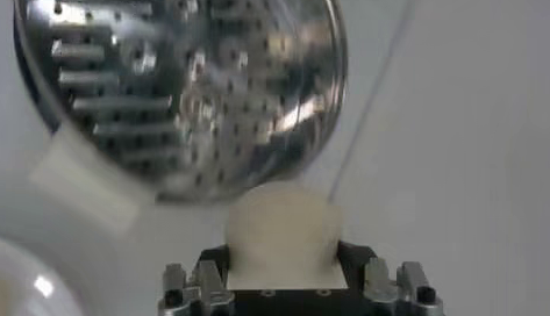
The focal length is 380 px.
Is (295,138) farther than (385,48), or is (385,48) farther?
(385,48)

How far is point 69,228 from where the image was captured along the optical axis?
0.440 m

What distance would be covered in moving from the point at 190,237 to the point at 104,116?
0.776ft

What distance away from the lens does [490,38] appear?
59.3cm

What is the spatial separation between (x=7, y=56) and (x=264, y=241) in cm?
39.4

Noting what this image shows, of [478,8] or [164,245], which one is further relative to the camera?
[478,8]

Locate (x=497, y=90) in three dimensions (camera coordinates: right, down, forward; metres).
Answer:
(0.305, -0.093, 0.530)

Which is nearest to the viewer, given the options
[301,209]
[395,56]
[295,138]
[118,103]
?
[301,209]

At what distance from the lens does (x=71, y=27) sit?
1.068 ft

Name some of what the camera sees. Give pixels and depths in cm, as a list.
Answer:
- baozi (284,228): 23.0 cm

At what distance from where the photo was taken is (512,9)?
0.594 m

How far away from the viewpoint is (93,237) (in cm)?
45.4

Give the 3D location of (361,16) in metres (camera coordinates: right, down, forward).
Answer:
(0.163, -0.268, 0.735)

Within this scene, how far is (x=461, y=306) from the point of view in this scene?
40.9cm

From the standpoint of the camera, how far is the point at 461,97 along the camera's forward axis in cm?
57.4

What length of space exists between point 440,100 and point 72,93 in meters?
0.512

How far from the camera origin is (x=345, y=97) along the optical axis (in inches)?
27.22

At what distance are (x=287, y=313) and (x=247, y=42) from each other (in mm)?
327
